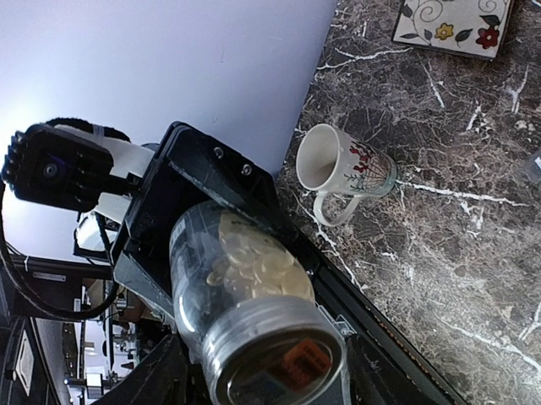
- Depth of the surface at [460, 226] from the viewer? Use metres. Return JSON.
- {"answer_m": 0.314}
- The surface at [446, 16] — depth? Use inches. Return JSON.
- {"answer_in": 12.7}
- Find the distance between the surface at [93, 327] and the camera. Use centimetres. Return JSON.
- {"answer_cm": 328.2}
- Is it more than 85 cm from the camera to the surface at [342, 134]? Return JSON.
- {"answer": false}
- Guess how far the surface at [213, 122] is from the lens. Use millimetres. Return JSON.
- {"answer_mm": 649}
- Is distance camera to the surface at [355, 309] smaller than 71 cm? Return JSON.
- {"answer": true}
